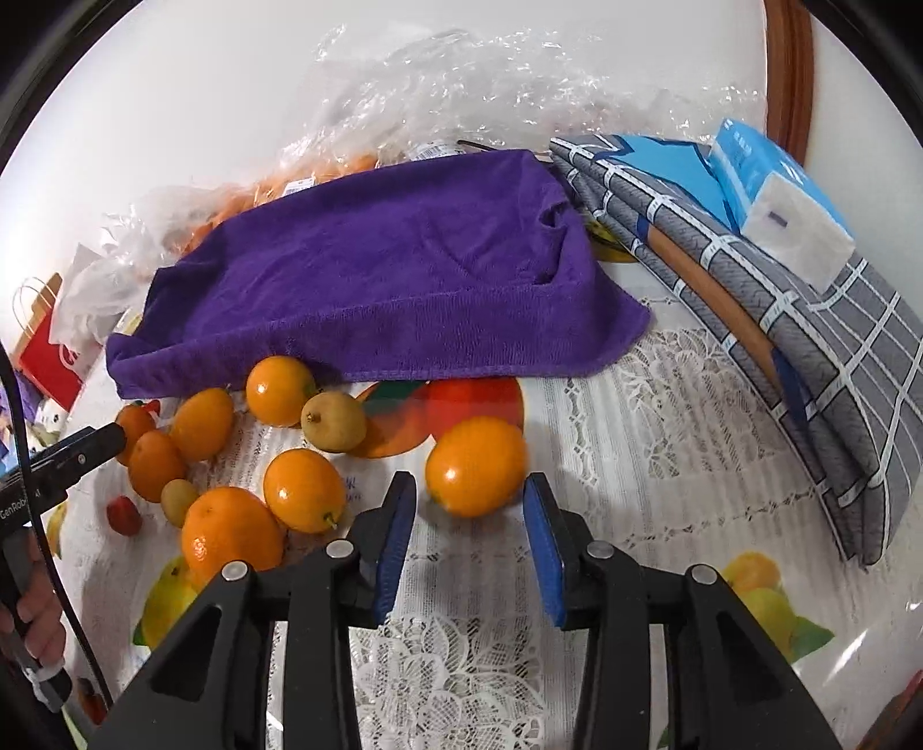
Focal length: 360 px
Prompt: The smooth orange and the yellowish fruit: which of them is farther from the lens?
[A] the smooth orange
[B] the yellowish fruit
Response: [B] the yellowish fruit

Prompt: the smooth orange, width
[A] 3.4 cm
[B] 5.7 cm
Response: [A] 3.4 cm

